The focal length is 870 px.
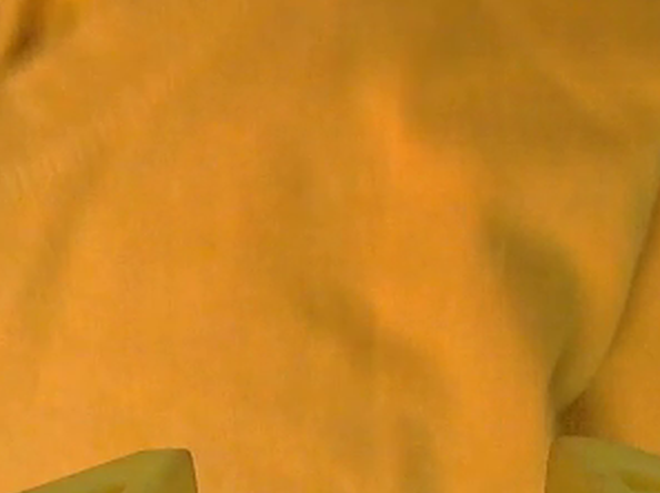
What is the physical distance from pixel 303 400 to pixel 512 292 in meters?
0.047

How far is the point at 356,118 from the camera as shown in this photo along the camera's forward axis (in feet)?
0.566

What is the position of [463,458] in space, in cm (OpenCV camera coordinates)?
(2.7, 4.2, 17.6)

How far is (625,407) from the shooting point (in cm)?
18.0

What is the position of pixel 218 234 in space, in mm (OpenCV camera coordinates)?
(-23, -3, 179)

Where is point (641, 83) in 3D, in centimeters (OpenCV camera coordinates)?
(6.3, -3.3, 17.0)

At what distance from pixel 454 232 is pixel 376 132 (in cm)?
2.5

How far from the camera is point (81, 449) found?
19.0 cm

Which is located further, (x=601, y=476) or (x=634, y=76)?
(x=634, y=76)

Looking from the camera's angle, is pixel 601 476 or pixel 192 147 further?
pixel 192 147

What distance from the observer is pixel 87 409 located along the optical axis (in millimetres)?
189

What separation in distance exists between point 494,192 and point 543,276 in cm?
1.9

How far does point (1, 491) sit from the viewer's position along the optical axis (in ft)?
0.634

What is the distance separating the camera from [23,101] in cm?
18.2

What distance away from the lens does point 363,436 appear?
0.178 meters

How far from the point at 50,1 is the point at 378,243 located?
88mm

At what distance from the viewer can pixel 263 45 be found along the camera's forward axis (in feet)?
0.566

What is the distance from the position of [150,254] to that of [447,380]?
66 mm

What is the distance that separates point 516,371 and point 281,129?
6.6 centimetres

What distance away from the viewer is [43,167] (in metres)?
0.182
